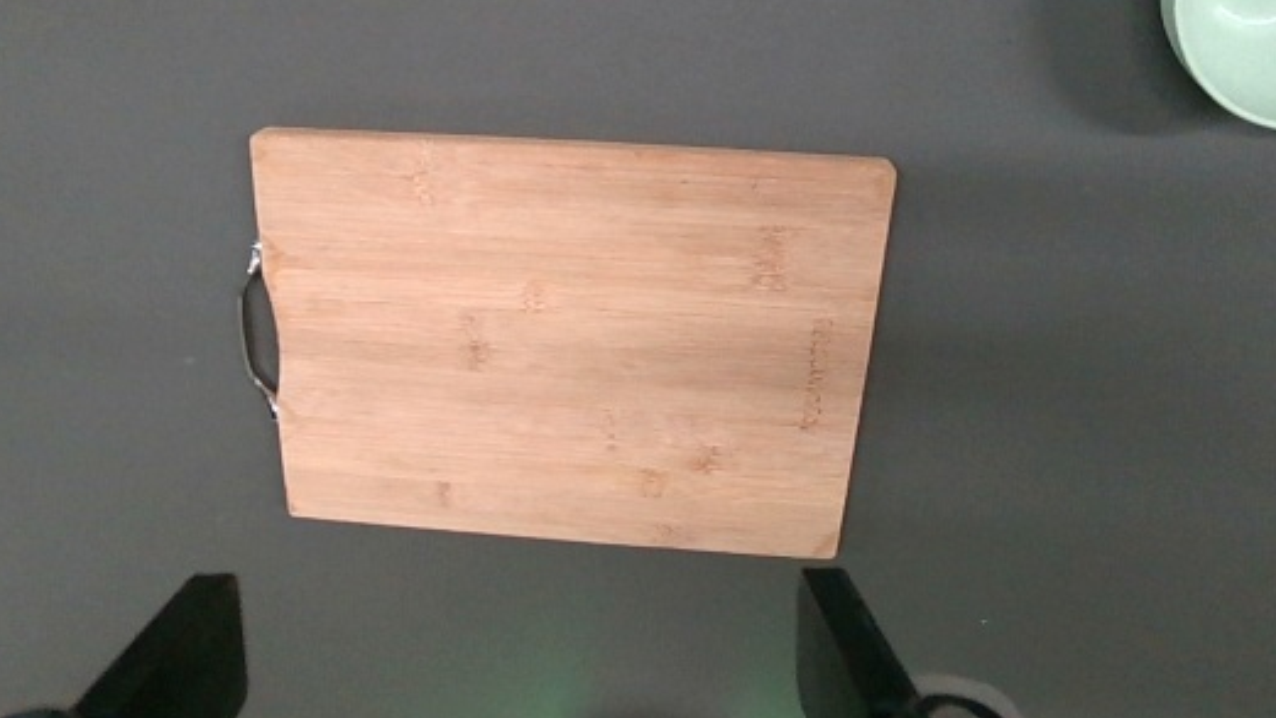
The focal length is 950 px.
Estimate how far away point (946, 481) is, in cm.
54.3
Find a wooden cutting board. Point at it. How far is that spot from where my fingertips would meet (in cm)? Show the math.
Where the fingertips would meet: pixel (523, 631), depth ≈ 16.4 cm
Wooden cutting board: pixel (571, 341), depth ≈ 51.9 cm
Ahead = object depth − fingertip depth = 51.9 − 16.4 = 35.5 cm
Right of the fingertips ≈ 0.4 cm
Down from the fingertips ≈ -2.5 cm
Straight-line distance = √(ahead² + right² + down²) = √(35.5² + 0.4² + (-2.5)²) = 35.6 cm
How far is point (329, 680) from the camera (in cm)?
63.4
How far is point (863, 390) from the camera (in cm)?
51.5
